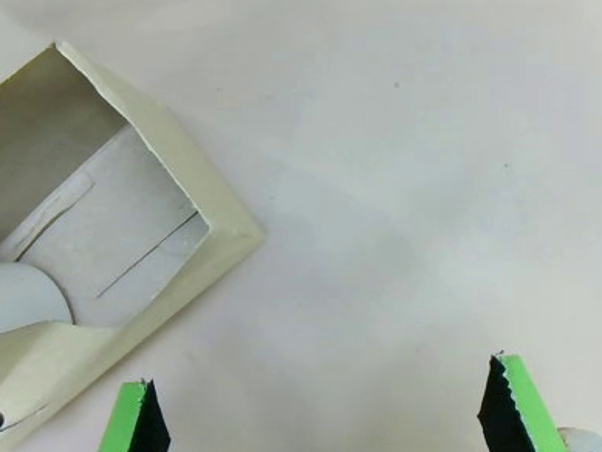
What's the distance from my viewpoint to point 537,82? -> 233 millimeters
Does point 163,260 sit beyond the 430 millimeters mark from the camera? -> no
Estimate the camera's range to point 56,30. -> 266 millimeters
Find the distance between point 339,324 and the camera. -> 235 millimeters
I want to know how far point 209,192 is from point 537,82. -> 153 millimeters
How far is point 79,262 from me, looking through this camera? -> 253 millimeters
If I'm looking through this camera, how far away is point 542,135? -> 231 millimeters
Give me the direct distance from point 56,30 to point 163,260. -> 139 millimeters
